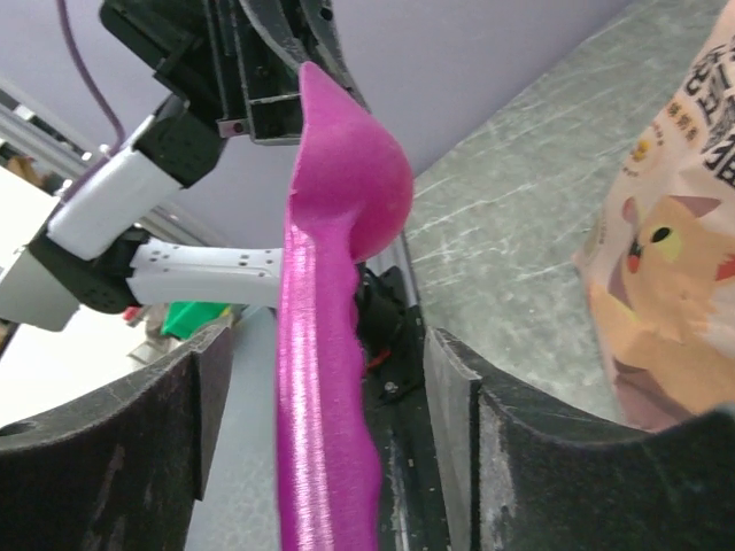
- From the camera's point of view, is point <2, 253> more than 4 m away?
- no
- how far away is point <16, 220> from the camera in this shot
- 2.800 m
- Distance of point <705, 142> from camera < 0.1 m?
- no
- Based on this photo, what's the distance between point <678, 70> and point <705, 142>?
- 0.327 m
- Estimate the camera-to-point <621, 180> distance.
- 0.361 m
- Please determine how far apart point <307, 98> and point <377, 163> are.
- 0.039 m
